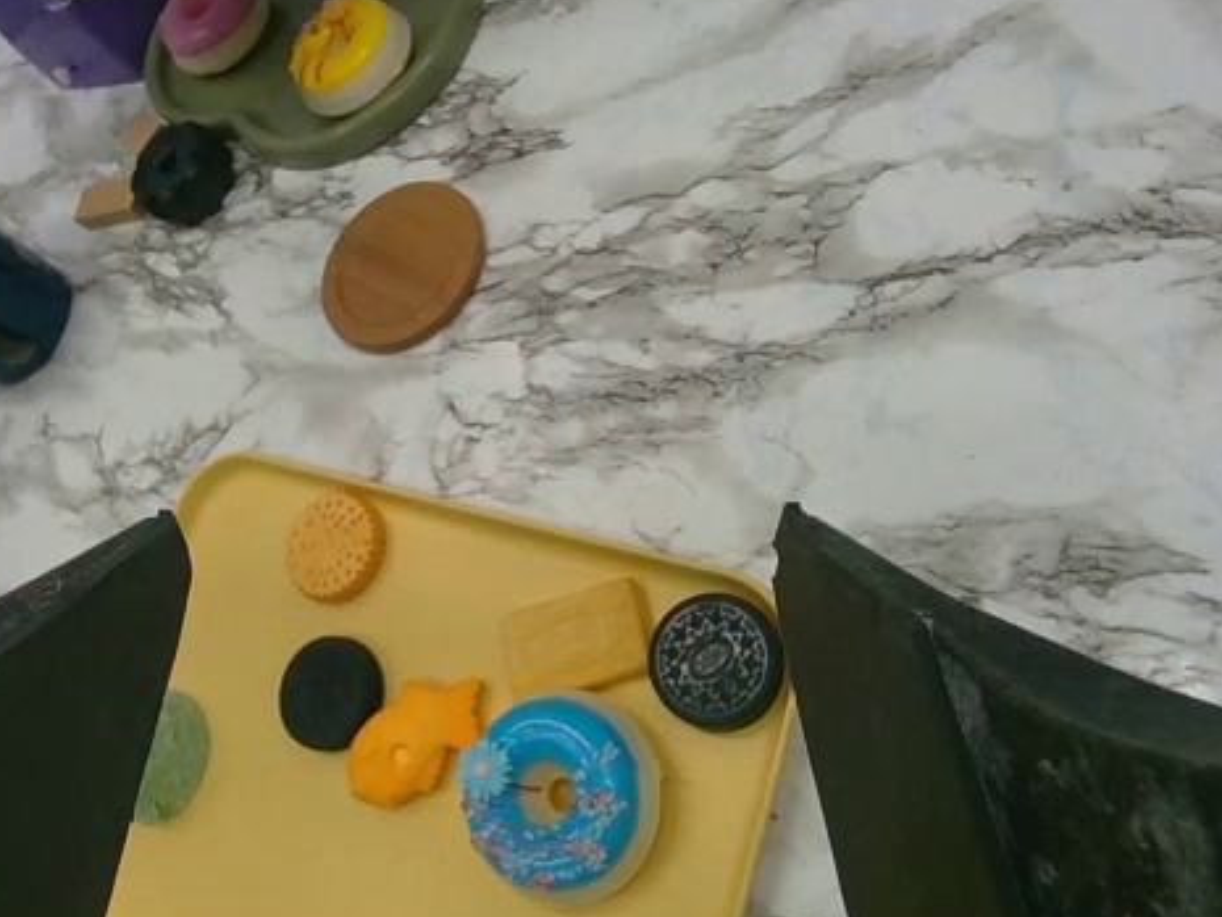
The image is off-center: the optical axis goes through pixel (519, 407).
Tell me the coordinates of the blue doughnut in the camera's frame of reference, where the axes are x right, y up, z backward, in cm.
1.7, -14.1, -32.8
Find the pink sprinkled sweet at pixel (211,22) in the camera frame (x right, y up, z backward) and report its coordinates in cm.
-18.3, 22.8, -60.8
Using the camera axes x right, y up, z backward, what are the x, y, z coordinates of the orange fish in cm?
-4.6, -13.1, -38.8
